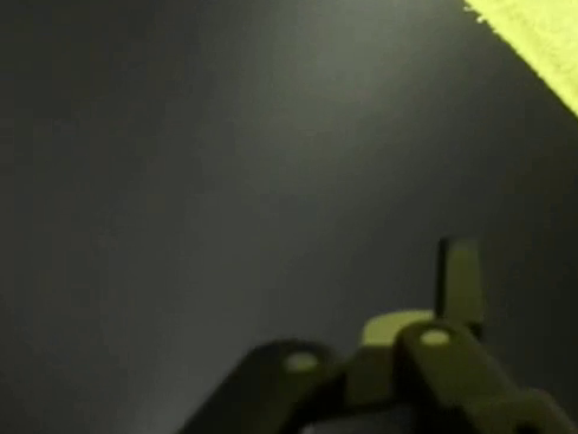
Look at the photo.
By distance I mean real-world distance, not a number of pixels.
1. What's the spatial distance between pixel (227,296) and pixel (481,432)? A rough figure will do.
26 cm.
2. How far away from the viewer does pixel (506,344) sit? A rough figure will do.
32 cm.
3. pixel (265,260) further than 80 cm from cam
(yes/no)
No.
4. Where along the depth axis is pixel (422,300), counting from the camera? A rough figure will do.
32 cm.
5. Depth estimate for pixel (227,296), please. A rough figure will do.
35 cm.
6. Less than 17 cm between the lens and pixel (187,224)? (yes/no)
No.
